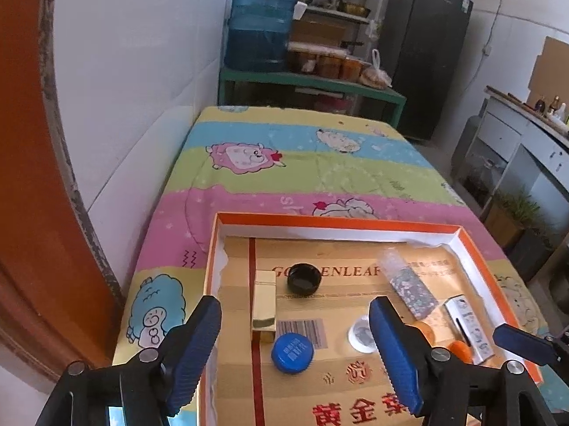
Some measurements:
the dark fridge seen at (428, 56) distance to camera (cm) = 166
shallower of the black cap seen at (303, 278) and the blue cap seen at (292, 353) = blue cap
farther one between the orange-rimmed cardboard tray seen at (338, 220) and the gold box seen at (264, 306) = orange-rimmed cardboard tray
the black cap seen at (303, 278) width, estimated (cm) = 3
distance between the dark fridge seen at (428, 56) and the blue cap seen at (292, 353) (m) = 2.33
